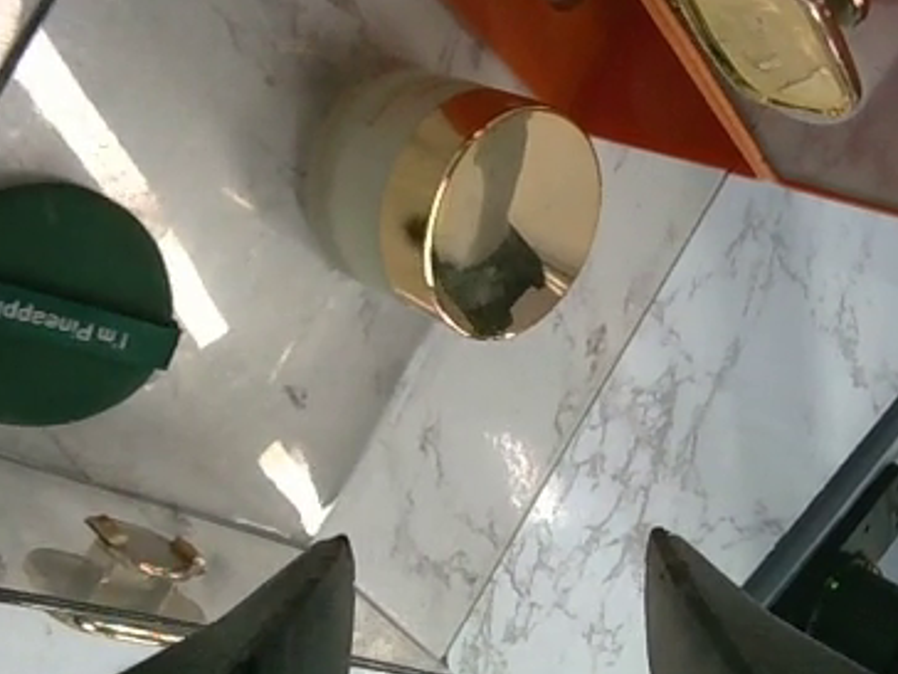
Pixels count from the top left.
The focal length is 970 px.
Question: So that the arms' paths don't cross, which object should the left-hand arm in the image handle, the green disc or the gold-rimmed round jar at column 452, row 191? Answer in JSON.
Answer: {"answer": "the green disc"}

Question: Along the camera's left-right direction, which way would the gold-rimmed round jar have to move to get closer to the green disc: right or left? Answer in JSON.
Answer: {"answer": "left"}

